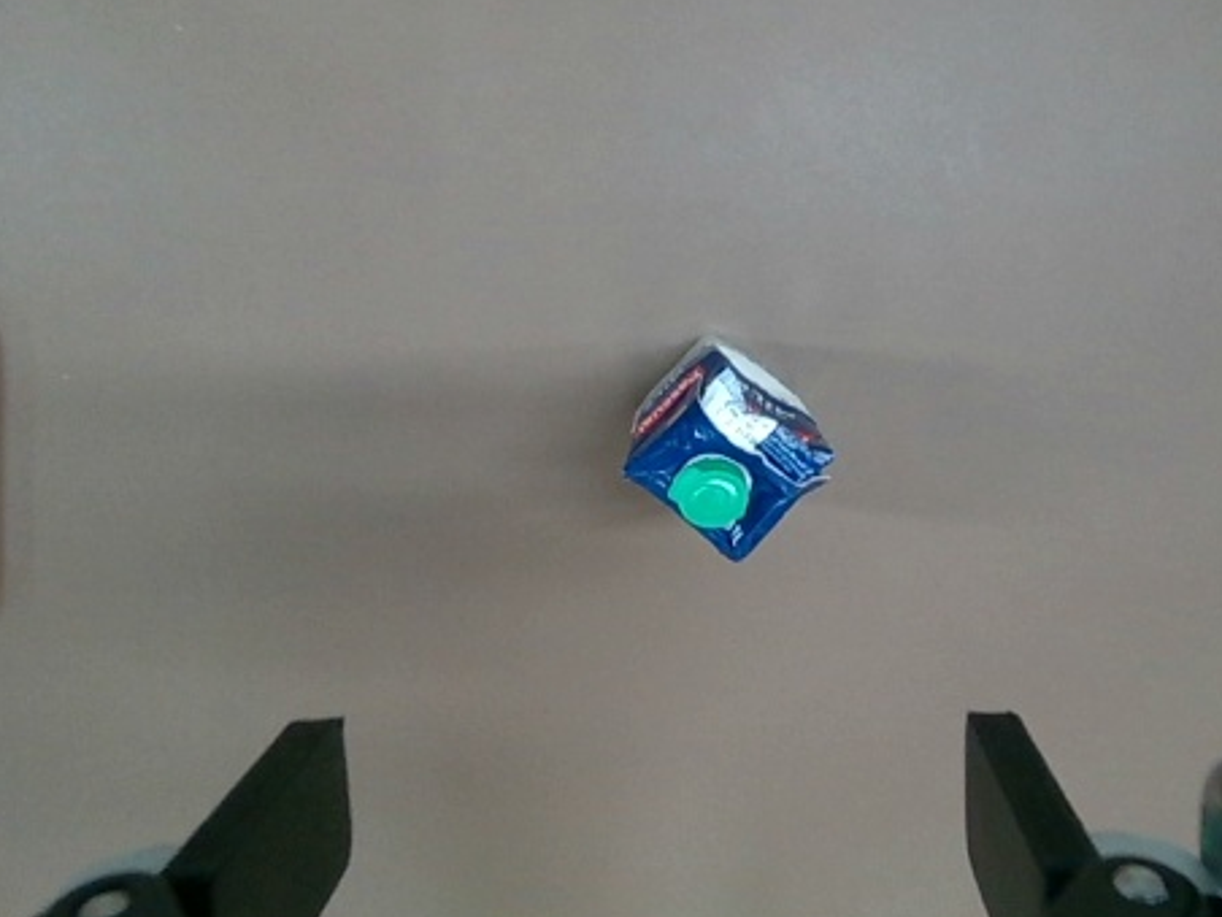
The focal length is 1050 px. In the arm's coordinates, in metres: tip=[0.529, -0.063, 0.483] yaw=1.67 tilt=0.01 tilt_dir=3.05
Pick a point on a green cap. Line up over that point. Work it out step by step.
Green cap: at (709, 488)
Spot straight below the gripper: (692, 425)
Error right in the image ≈ 0.007 m
Error up in the image ≈ -0.026 m
Image right, in the arm's axes = (cos(yaw), sin(yaw)) = (cos(1.67), sin(1.67)) = (-0.099, 0.995)
Image up, in the arm's axes = (-sin(yaw), cos(yaw)) = (-0.995, -0.099)
Move = error right * image right + error up * image up = 0.007 * (-0.099, 0.995) + (-0.026) * (-0.995, -0.099) = (0.025, 0.010) m
New position = tip + move = (0.529, -0.063) + (0.025, 0.010) = (0.554, -0.053) m
Length of the move = sqrt(0.025^2 + 0.010^2) = 0.027 m
Lined up to begin with (within 0.02 m)? 0.027 >= 0.02, so no
